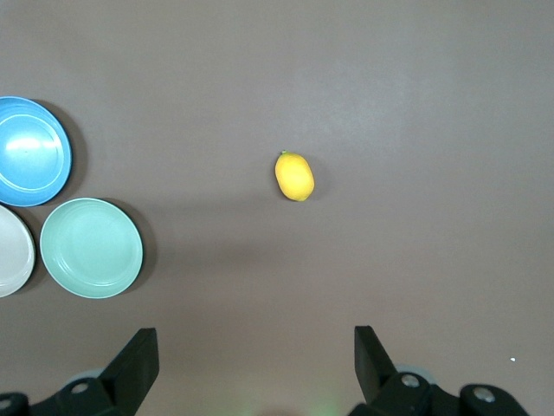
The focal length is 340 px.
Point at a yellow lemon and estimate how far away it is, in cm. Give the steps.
Position in the image: (293, 172)
Opposite edges: (286, 151), (302, 200)
Size in pixels = √((302 − 286)² + (200 − 151)²) = 52 px
Physical size ≈ 9.0 cm
Distance from the camera = focal length × physical size ÷ size in pixels = 340 × 9.0 ÷ 52 = 58.8 cm
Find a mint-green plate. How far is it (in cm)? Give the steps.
Position in the image: (91, 244)
Opposite edges: (54, 211), (128, 285)
Size in pixels = √((128 − 54)² + (285 − 211)²) = 105 px
Physical size ≈ 19.7 cm
Distance from the camera = focal length × physical size ÷ size in pixels = 340 × 19.7 ÷ 105 = 63.8 cm
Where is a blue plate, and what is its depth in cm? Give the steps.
Position in the image: (35, 149)
Opposite edges: (35, 102), (35, 204)
Size in pixels = 204 − 102 = 102 px
Physical size ≈ 18.5 cm
Distance from the camera = focal length × physical size ÷ size in pixels = 340 × 18.5 ÷ 102 = 61.7 cm
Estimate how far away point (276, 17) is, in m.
0.571
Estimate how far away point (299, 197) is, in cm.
57.6
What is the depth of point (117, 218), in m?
0.634
